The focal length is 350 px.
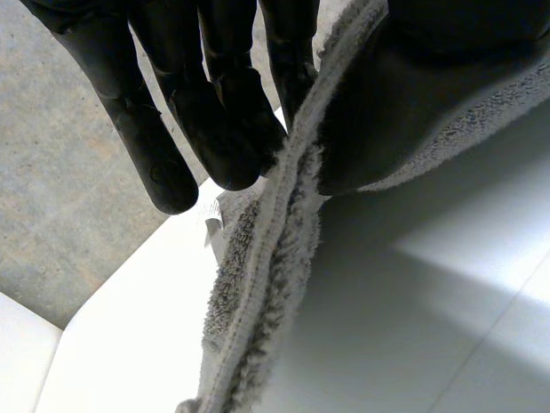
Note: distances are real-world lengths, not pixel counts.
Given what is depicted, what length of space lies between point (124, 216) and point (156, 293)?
0.217 metres

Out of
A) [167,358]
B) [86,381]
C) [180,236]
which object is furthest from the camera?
[180,236]

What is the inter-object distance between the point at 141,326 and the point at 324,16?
2.012 ft

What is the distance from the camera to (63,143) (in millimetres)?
527

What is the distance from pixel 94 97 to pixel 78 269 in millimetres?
274

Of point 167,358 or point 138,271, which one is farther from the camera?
point 138,271

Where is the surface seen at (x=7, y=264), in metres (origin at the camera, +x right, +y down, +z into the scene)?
(-0.403, 0.088, 0.524)

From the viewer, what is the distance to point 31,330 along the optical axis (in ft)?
1.629

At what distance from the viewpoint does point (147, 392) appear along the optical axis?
0.283 m

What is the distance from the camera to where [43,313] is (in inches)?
21.72

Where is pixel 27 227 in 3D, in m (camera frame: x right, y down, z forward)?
(-0.376, 0.032, 0.526)

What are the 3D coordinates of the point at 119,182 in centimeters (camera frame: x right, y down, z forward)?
(-25.2, -3.8, 56.6)

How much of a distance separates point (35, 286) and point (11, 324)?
0.250 ft

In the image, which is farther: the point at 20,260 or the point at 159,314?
the point at 20,260

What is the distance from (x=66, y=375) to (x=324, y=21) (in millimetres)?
695

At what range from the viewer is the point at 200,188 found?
1.987 feet

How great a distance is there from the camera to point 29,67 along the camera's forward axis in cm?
49.5

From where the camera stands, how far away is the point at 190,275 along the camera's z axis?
388mm

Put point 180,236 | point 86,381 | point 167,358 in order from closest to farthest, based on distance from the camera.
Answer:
point 167,358 → point 86,381 → point 180,236

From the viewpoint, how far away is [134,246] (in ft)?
1.939

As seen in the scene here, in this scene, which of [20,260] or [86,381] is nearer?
[86,381]

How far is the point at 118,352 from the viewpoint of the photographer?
36.4 cm

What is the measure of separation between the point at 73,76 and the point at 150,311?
37.4 centimetres
